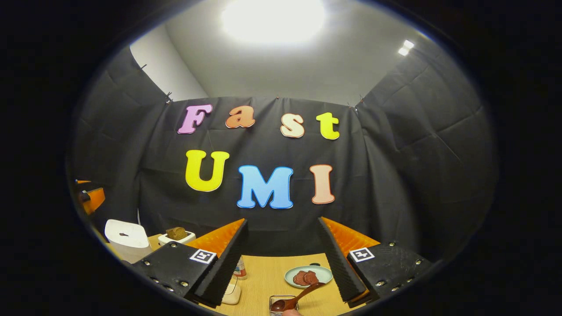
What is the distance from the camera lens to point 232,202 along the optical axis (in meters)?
0.869

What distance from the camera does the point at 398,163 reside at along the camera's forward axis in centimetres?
67.7

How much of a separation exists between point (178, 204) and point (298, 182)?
92.2 cm

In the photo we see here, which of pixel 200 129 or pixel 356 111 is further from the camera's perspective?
pixel 356 111

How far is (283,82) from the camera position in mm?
2513

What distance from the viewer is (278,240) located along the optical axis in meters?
0.797

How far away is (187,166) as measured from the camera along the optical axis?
0.901m

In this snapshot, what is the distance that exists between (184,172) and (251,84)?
272.5cm

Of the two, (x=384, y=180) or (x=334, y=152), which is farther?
(x=334, y=152)

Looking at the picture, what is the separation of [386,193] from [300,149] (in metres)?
0.727

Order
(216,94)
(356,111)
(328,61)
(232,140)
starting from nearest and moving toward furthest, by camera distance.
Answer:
(232,140) → (356,111) → (328,61) → (216,94)

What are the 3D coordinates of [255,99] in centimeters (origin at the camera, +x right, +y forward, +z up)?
(-23.7, 119.0, 63.3)

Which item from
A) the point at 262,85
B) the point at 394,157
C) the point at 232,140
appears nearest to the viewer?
the point at 394,157

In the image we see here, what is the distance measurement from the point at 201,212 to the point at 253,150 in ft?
2.100

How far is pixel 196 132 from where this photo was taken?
1024 millimetres

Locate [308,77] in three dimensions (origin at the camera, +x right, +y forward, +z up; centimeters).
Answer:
(53.1, 222.2, 178.2)

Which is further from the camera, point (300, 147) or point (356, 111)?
point (356, 111)

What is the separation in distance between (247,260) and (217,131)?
1.065 metres

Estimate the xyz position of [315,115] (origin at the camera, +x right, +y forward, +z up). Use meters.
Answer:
(0.306, 1.189, 0.456)

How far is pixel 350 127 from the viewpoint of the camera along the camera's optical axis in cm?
114.6

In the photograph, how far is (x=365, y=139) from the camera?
3.419 ft

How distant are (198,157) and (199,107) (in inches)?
24.14

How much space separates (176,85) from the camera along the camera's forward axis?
1.966 m
